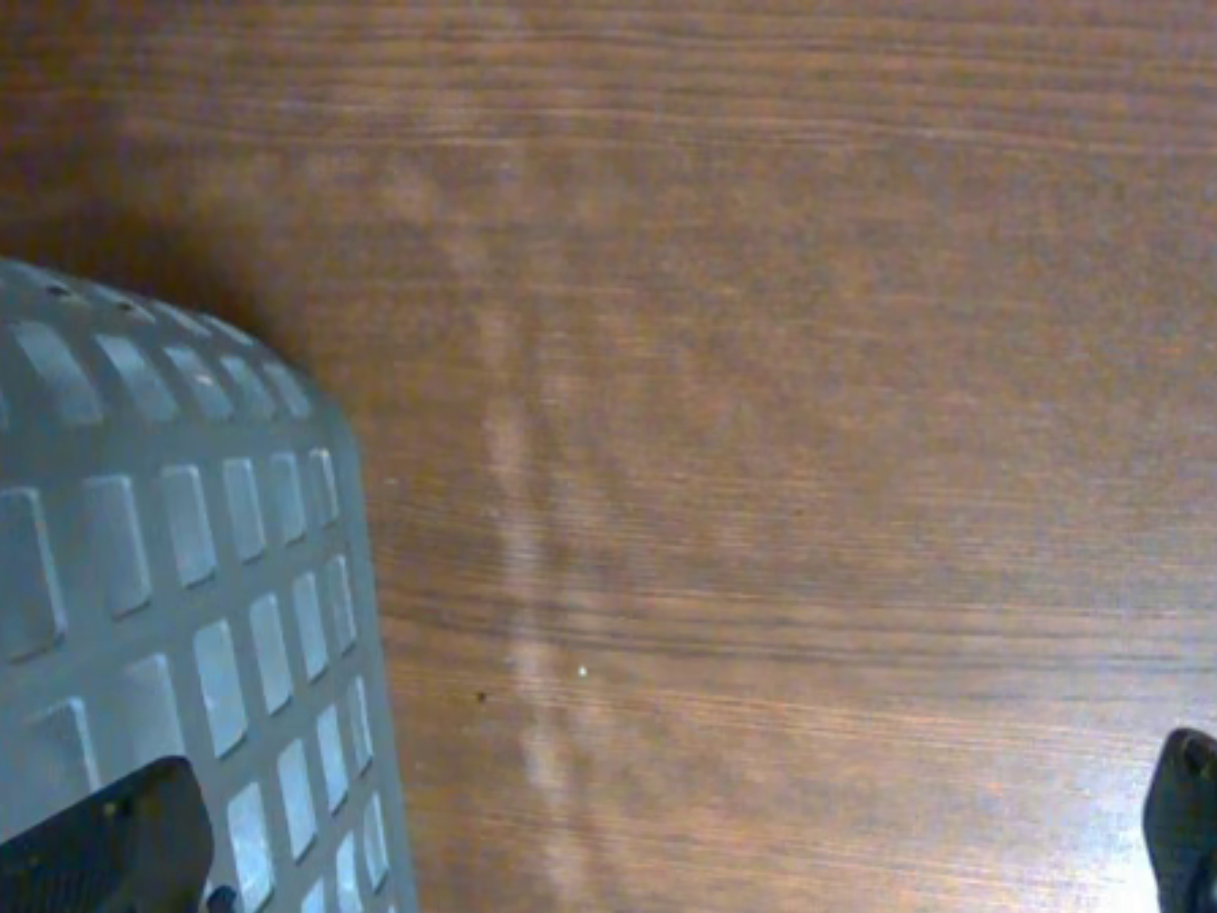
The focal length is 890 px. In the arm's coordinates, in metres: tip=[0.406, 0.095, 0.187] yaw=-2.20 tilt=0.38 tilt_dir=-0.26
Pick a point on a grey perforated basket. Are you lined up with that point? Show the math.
Grey perforated basket: pixel (85, 601)
Where the gripper would land: (740, 532)
Error right in the image: about -0.103 m
Error up in the image: about 0.009 m (as if seen from straight overhead; perspective puts the point's pixel below the landing spot)
Image right, in the arm's axes = (cos(yaw), sin(yaw)) = (cos(-2.20), sin(-2.20)) = (-0.589, -0.808)
Image up, in the arm's axes = (-sin(yaw), cos(yaw)) = (0.808, -0.589)
Move = error right * image right + error up * image up = -0.103 * (-0.589, -0.808) + 0.009 * (0.808, -0.589) = (0.068, 0.078) m
New position = tip + move = (0.406, 0.095) + (0.068, 0.078) = (0.474, 0.173) m
Distance to move = sqrt(0.068^2 + 0.078^2) = 0.103 m
Lined up (within 0.02 m)? 0.103 >= 0.02, so no
